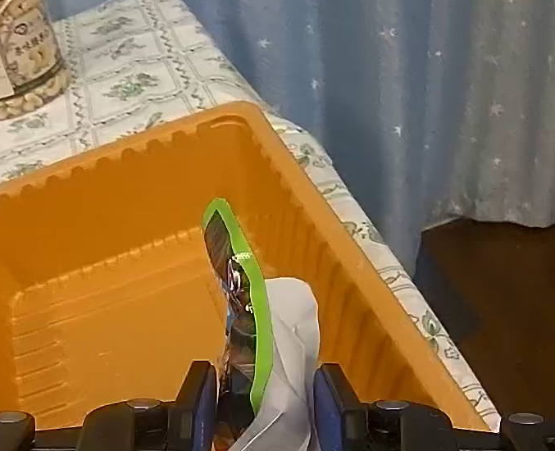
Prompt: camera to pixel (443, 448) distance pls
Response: about 8.1 cm

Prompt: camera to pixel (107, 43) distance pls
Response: about 62.4 cm

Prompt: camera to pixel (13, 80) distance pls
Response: about 51.6 cm

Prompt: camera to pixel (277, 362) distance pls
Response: about 13.2 cm

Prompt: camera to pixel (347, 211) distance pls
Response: about 37.8 cm

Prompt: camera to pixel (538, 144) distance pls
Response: about 123.0 cm

